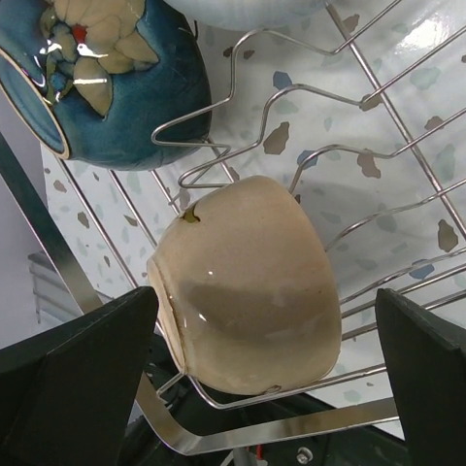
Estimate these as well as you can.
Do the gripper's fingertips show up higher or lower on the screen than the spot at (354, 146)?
The gripper's fingertips are lower in the shot.
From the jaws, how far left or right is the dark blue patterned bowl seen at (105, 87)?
Around 7.2cm to the left.
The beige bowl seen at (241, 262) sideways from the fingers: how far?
Roughly 1.0cm to the left for the beige bowl seen at (241, 262).
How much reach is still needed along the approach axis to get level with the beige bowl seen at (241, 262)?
The beige bowl seen at (241, 262) is 1.7cm ahead.
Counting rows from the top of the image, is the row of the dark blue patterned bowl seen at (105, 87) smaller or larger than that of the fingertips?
The row number is smaller for the dark blue patterned bowl seen at (105, 87).
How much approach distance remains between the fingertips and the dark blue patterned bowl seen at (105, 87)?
That'd be 8.1cm.
